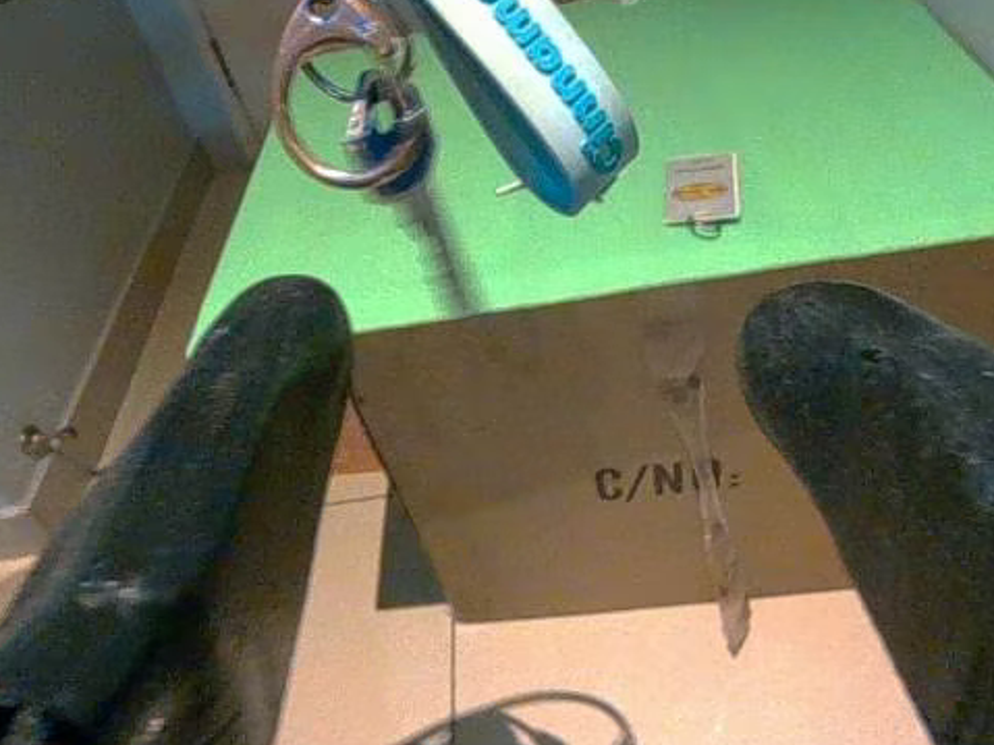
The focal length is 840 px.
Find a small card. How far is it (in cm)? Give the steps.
Location: (700, 181)
Opposite edges: (667, 188), (737, 188)
Size in the image = 737 - 667 = 70 px
Real size ≈ 4.8 cm
Distance from the camera = focal length × real size / size in the image = 840 × 4.8 / 70 = 57.6 cm
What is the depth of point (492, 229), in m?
0.617
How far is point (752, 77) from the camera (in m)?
0.686
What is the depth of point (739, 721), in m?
0.761
